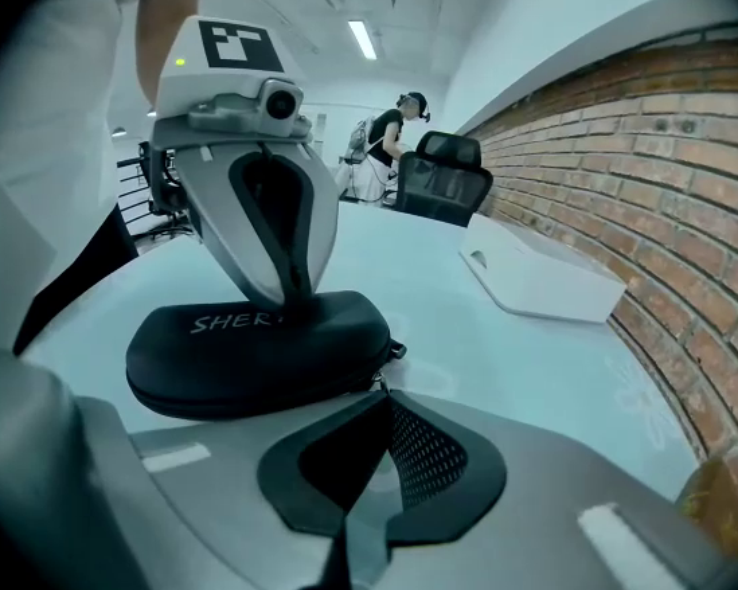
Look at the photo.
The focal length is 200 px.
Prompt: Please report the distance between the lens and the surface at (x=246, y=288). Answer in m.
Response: That's 0.095 m.

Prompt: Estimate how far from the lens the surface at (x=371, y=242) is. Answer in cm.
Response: 35.4 cm or so.

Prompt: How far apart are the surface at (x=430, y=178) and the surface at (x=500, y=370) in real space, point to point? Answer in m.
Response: Looks like 1.051 m.

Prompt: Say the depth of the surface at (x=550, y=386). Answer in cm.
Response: Roughly 13.3 cm from the viewpoint.

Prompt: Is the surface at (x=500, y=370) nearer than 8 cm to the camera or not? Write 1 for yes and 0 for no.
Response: 0

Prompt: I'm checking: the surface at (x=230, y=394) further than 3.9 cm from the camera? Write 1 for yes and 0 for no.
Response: 1

